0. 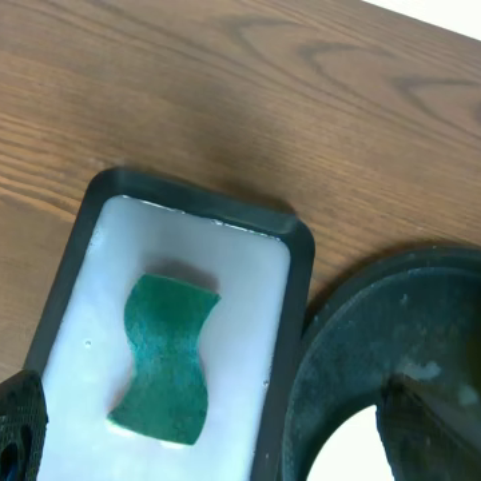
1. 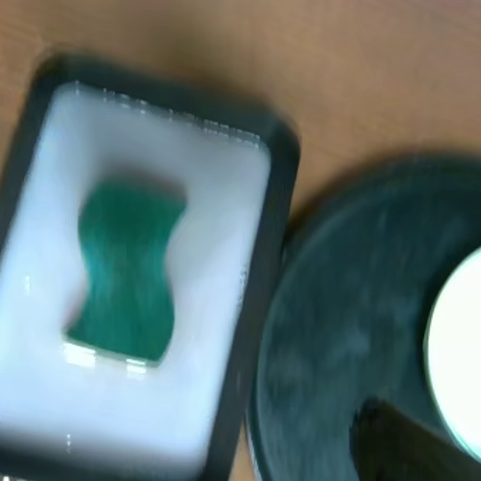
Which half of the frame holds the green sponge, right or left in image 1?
left
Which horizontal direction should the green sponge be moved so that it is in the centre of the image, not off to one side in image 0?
right
